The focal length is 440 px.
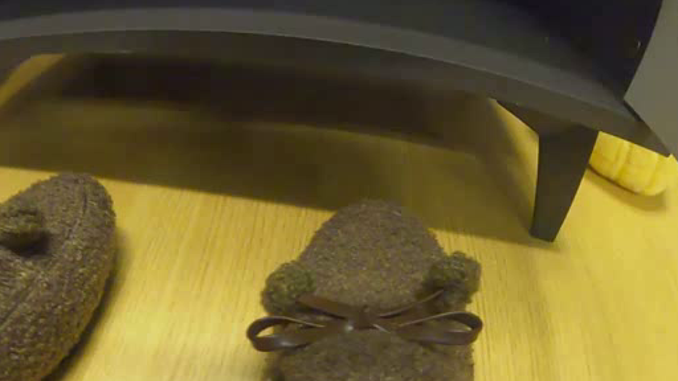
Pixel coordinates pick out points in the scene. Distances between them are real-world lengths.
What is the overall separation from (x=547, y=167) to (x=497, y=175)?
6.3cm

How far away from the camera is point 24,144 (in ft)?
0.881

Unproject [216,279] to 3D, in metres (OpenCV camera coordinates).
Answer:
(-0.062, 0.052, 0.205)

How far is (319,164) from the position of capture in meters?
0.296

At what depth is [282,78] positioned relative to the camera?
0.397m

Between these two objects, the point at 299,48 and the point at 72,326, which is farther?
the point at 299,48

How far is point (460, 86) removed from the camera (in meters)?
0.191

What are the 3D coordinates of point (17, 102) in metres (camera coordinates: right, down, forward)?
(-0.301, -0.113, 0.317)

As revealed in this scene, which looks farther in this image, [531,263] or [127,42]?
[531,263]

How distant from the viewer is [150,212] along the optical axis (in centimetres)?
23.4

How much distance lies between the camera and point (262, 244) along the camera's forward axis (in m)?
0.230

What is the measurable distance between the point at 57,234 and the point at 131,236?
0.193ft

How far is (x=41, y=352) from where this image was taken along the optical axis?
0.127 m

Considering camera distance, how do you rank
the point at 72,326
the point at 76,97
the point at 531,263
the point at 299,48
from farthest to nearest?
the point at 76,97, the point at 531,263, the point at 299,48, the point at 72,326

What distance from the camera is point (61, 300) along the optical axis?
5.60 inches

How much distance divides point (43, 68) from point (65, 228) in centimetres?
34.9

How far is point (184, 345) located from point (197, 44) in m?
0.161
